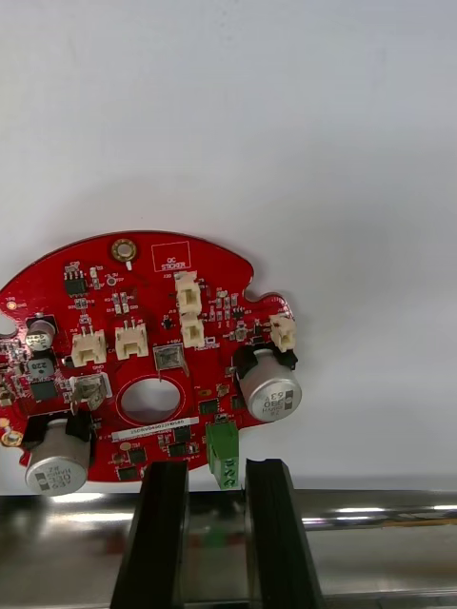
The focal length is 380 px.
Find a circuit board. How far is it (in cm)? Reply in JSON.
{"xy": [153, 313], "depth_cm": 10.2}
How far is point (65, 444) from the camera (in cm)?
10.3
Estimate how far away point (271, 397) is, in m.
0.100
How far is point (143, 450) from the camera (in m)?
0.125
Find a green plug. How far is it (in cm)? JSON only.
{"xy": [222, 455], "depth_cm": 11.7}
